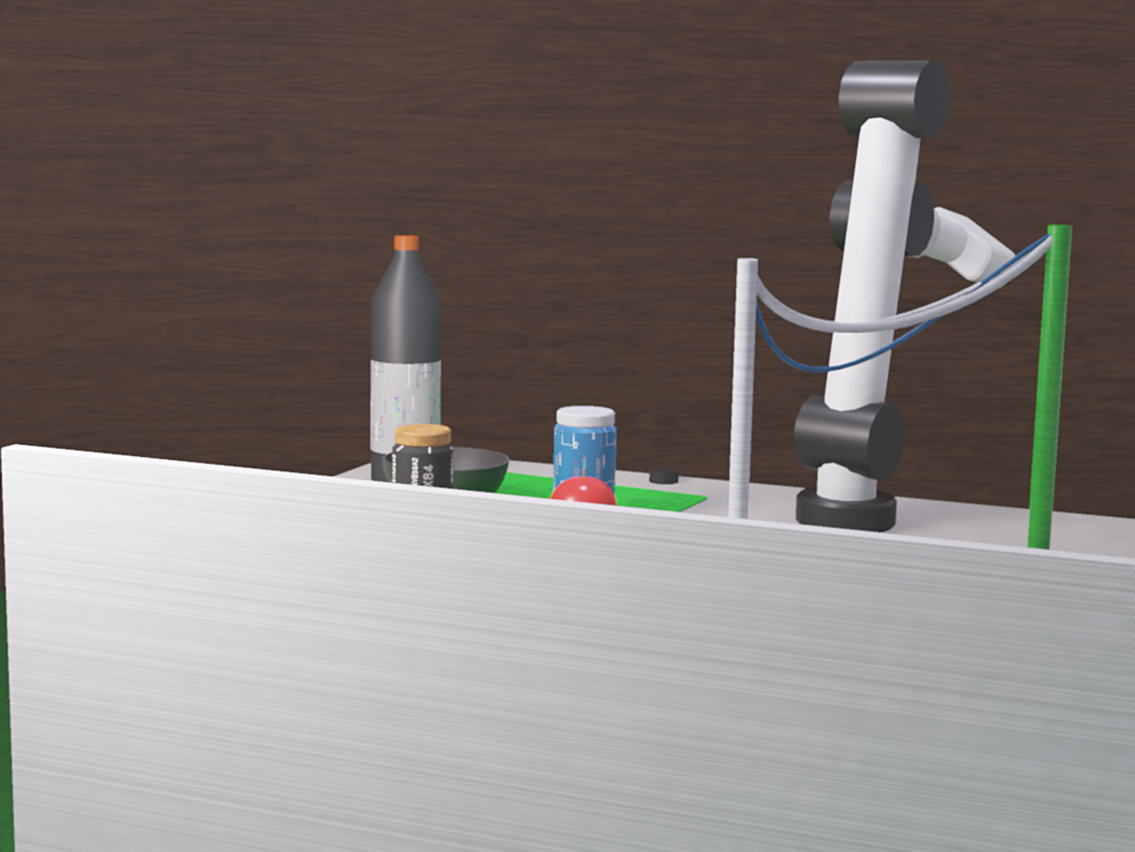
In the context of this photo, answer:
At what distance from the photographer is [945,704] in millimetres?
1395

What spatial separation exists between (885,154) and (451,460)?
620mm

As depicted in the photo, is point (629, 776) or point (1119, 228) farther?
point (1119, 228)

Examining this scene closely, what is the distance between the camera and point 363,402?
4626mm

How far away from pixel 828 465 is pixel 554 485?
1.037 ft

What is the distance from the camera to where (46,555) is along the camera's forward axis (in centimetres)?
168.8

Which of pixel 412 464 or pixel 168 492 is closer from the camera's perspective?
pixel 168 492

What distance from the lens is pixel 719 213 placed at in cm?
468.7

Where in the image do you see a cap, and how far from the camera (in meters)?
[663, 475], 2.284 meters

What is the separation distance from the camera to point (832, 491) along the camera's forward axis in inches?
80.62

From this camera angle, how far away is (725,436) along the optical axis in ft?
15.73

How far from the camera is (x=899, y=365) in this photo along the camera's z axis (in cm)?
483.7

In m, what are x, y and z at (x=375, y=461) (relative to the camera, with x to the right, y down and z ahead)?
(-0.243, 0.045, 2.257)

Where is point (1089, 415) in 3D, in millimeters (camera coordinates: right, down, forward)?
(1453, -30, 4947)

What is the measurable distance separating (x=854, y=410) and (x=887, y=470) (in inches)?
3.27

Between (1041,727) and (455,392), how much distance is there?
11.054 ft

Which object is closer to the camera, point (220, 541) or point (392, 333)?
point (220, 541)

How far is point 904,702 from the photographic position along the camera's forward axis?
4.616ft
